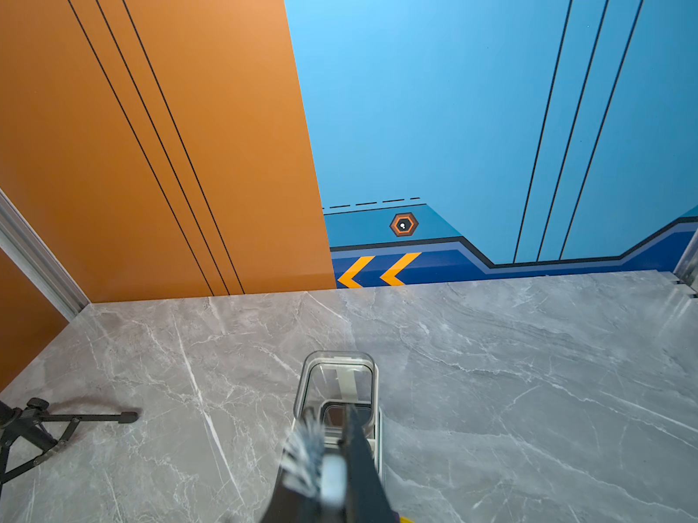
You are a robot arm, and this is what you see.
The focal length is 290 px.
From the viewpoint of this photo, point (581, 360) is 16 in away.
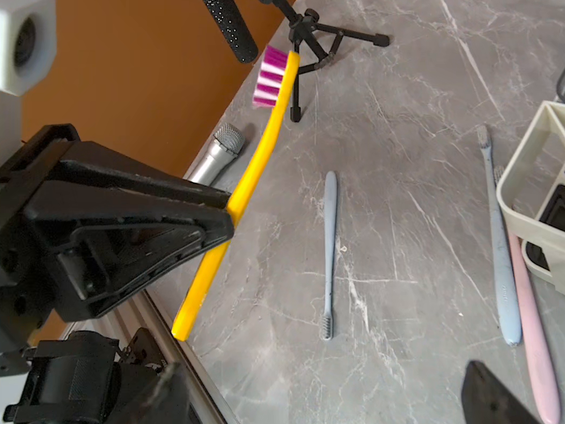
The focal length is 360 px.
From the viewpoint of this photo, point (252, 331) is 17 in away.
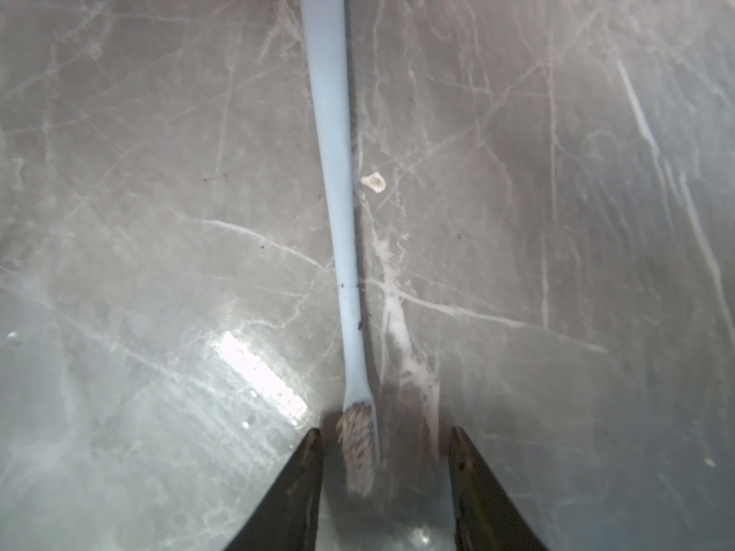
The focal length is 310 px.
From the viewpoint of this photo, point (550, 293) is 4 in away.
